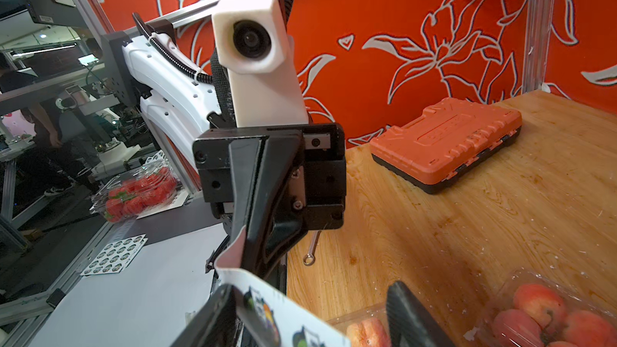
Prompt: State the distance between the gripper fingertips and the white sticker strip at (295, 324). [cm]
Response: Around 2.5 centimetres.

